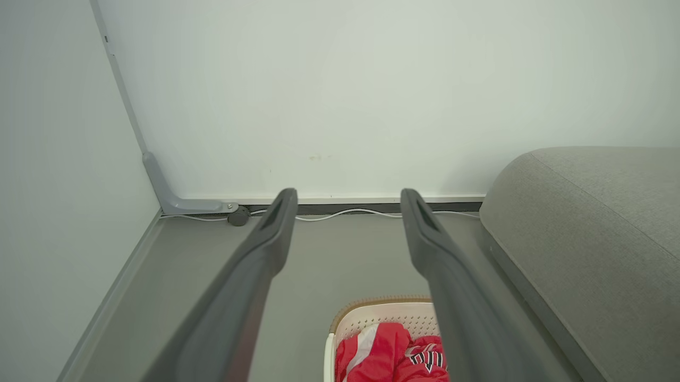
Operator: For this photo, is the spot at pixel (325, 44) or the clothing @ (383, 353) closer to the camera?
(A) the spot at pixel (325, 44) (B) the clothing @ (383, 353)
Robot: B
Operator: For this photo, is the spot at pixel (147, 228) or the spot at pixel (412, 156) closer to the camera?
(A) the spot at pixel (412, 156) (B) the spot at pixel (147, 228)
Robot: B
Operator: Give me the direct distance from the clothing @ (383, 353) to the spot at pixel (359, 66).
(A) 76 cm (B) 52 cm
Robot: B
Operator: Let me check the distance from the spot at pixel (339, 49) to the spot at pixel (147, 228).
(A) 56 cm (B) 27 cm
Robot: A
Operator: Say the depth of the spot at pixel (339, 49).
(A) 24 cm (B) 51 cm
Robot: B
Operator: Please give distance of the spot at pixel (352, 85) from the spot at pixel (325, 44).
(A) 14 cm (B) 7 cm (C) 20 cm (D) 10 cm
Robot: D
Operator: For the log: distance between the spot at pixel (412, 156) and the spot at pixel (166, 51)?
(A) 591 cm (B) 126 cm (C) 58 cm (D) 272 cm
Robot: C
